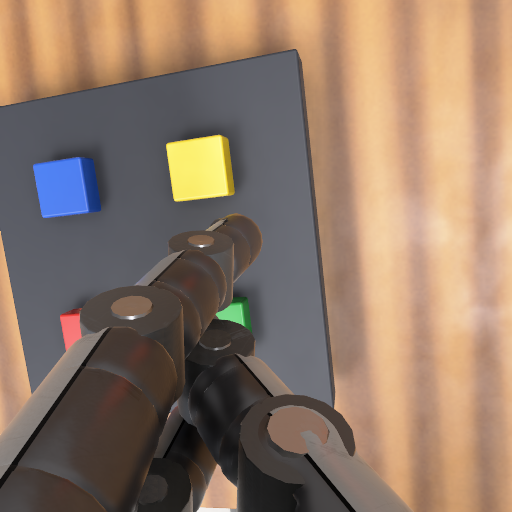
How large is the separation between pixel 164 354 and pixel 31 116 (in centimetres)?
31.0

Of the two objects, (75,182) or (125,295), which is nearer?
(125,295)

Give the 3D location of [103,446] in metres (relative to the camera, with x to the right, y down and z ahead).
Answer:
(-0.018, 0.022, 0.052)

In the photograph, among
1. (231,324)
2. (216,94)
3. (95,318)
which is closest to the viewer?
(95,318)

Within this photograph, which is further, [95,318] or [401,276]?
[401,276]

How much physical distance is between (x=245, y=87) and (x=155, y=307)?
0.237m

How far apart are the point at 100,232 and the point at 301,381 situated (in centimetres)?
17.8

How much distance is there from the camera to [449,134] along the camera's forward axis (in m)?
0.301

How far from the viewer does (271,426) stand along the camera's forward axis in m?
0.080

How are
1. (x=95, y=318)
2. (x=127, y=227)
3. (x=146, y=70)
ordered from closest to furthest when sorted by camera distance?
(x=95, y=318)
(x=127, y=227)
(x=146, y=70)

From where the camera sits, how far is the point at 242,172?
29.2 cm

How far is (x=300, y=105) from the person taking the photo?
0.278 m

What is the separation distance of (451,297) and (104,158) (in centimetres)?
26.6

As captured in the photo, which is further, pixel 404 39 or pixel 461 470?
pixel 461 470

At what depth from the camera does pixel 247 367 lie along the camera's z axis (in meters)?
0.097

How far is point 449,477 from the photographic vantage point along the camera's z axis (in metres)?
0.336

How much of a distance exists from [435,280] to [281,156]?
0.143 metres

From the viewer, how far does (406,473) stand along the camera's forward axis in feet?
1.123

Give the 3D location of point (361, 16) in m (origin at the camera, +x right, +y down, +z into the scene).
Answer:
(0.072, -0.164, 0.302)

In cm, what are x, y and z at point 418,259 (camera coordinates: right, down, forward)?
(11.7, 0.3, 31.7)

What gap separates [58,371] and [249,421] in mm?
36

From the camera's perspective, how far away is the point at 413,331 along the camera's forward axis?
325mm

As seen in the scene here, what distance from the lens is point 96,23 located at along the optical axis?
1.120 ft
